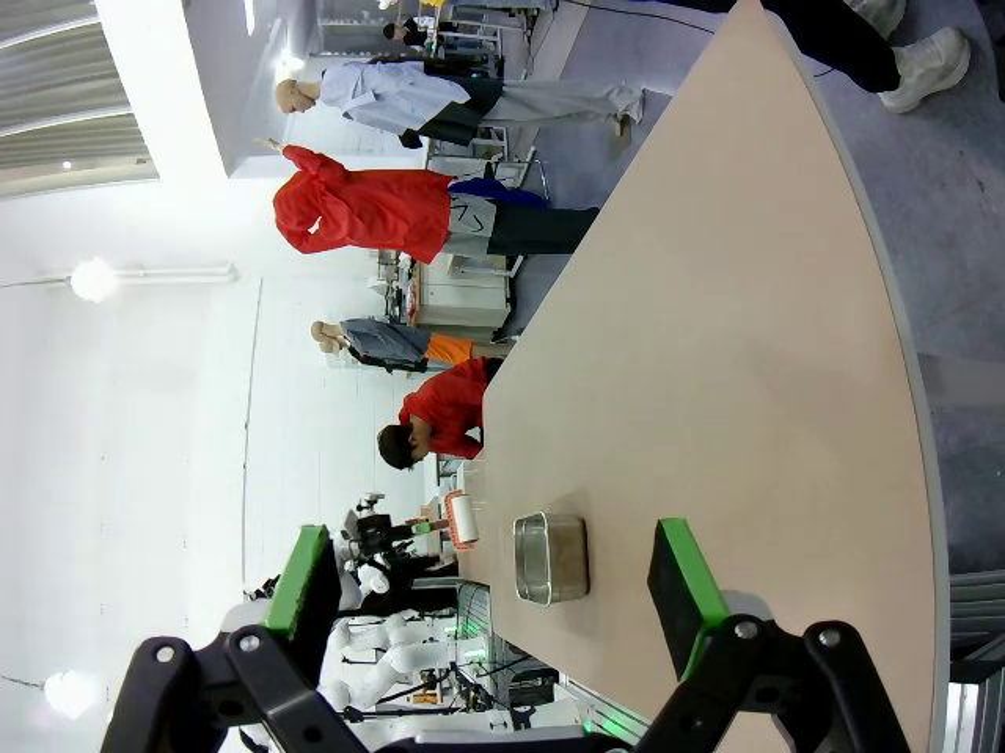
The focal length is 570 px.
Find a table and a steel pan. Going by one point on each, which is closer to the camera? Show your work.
Table: pixel (723, 314), depth ≈ 44.2 cm
Steel pan: pixel (550, 556), depth ≈ 68.9 cm
Compare the depths: 44.2 < 68.9
Answer: table
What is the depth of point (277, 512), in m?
4.48
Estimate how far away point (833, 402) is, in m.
0.32
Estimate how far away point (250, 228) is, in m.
4.56
